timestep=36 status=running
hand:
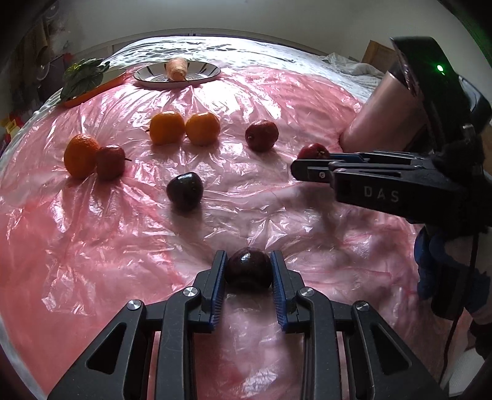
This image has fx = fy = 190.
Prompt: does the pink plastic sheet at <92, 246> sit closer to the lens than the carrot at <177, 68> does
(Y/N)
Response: Y

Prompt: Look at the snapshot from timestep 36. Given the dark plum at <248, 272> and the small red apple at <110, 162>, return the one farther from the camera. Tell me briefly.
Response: The farther one is the small red apple.

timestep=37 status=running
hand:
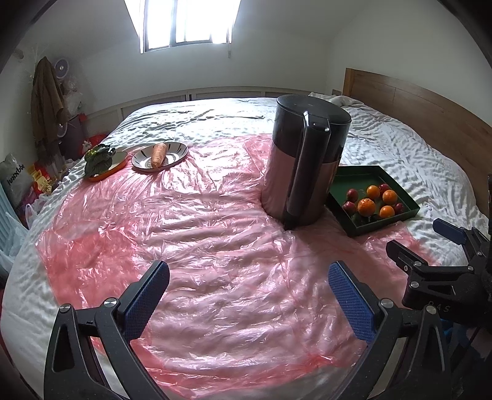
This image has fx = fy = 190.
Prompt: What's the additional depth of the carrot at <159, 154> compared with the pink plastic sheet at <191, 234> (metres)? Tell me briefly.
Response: Estimated 0.186 m.

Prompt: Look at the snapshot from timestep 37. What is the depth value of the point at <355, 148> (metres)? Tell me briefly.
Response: Approximately 0.676 m.

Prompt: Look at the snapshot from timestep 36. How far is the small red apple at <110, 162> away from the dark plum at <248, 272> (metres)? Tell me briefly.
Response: 0.151 m or so.

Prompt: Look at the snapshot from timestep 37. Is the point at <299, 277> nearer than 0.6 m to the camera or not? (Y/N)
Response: Y

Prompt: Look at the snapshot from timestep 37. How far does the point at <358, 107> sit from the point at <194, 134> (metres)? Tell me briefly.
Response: They're about 1.183 m apart.

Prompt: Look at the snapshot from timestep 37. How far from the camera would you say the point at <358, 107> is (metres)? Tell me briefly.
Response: That's 1.070 m.

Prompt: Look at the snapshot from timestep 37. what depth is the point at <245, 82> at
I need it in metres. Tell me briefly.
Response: Close to 1.738 m.

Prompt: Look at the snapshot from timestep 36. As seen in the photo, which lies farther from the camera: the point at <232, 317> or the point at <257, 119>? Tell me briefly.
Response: The point at <257, 119> lies farther out.

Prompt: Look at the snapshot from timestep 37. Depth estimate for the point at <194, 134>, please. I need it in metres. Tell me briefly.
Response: Its depth is about 0.696 m.

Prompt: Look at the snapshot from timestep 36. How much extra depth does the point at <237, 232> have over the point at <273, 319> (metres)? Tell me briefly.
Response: Close to 0.036 m.

